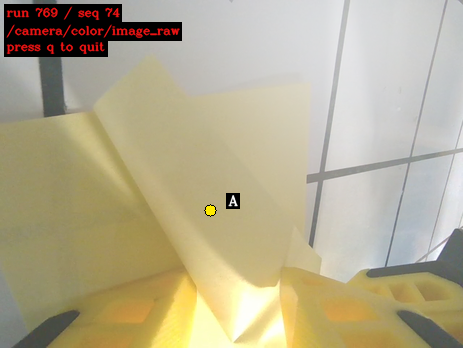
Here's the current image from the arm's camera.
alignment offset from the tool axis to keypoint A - 0.007 m left, 0.029 m up.
